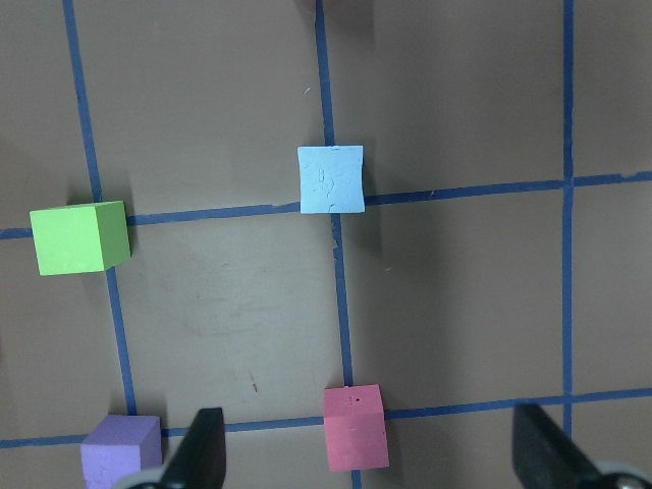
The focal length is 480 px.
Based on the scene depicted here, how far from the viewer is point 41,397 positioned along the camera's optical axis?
53.9cm

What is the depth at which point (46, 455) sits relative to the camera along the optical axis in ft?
1.815

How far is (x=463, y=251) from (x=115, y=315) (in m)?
0.382

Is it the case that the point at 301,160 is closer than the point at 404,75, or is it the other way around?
the point at 301,160

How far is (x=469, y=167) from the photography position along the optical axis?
1.603 feet

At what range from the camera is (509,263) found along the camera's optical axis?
51.0cm

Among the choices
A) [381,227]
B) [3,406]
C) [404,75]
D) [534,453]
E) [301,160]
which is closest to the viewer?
[534,453]

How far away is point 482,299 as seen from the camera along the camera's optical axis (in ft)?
1.703

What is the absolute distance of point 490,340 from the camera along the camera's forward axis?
20.85 inches

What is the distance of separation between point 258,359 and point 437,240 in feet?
0.775

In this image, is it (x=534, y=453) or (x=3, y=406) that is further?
(x=3, y=406)

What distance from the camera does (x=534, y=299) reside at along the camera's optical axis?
1.703 feet

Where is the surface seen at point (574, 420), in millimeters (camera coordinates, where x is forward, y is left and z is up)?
(551, -278, -205)

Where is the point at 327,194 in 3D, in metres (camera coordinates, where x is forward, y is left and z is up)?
(0.432, 0.006, 0.045)

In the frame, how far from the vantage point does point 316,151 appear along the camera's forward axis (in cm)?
43.4

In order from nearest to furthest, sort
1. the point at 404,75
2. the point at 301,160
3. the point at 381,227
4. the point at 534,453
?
1. the point at 534,453
2. the point at 301,160
3. the point at 404,75
4. the point at 381,227

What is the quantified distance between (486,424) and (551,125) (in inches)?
13.35

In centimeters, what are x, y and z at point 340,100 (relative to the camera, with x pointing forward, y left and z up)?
(47.4, -0.6, 14.2)

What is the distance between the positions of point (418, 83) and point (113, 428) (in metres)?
0.482

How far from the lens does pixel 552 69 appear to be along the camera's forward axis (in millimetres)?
466

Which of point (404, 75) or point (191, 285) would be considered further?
point (191, 285)

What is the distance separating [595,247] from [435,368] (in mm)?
216

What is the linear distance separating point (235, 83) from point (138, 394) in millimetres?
360
